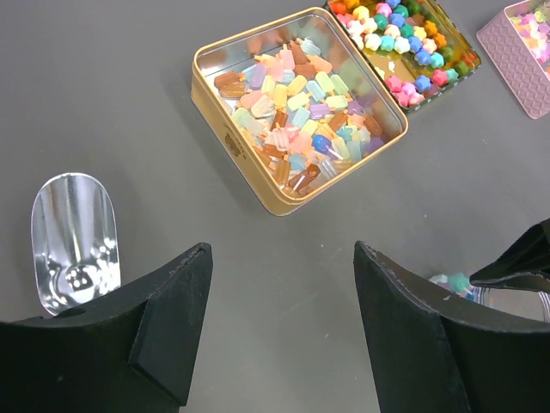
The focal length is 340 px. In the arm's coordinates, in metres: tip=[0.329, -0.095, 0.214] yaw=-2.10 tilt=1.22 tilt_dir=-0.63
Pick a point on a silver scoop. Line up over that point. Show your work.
Silver scoop: pixel (75, 249)
Where the gripper would land: (229, 289)
Error right in the image ≈ -0.130 m
Error up in the image ≈ 0.025 m
Image right, in the arm's axes = (cos(yaw), sin(yaw)) = (cos(-2.10), sin(-2.10)) = (-0.505, -0.863)
Image up, in the arm's axes = (-sin(yaw), cos(yaw)) = (0.863, -0.505)
Move = error right · image right + error up · image up = -0.130 · (-0.505, -0.863) + 0.025 · (0.863, -0.505) = (0.087, 0.100) m
Goal = tip + move = (0.329, -0.095) + (0.087, 0.100) = (0.416, 0.005) m
Distance to move = √(0.087² + 0.100²) = 0.133 m
Lined up before the move (within 0.02 m)? 0.133 ≥ 0.02, so no
